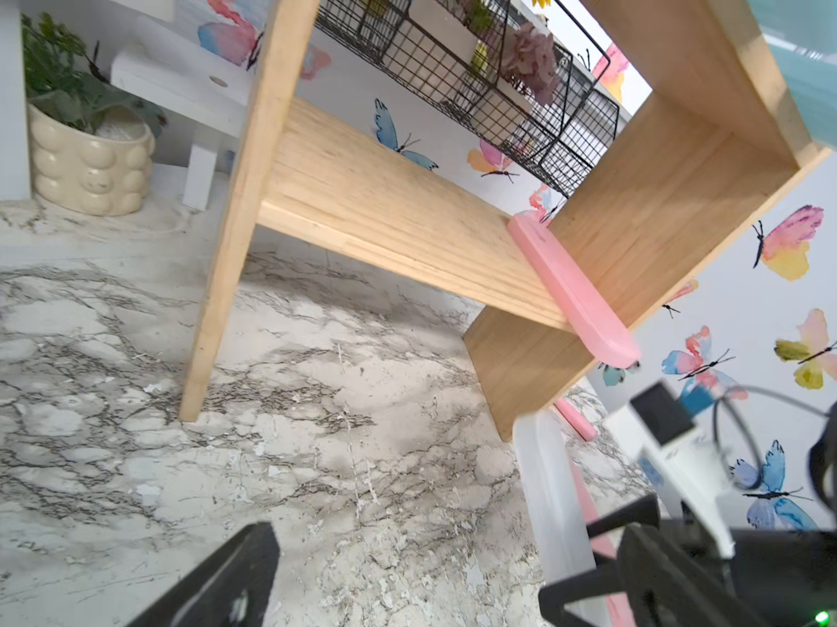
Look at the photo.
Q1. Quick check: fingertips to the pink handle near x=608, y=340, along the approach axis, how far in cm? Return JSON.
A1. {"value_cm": 23.4}

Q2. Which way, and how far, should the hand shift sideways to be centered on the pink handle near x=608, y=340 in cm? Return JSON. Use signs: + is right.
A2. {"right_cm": 14.7}

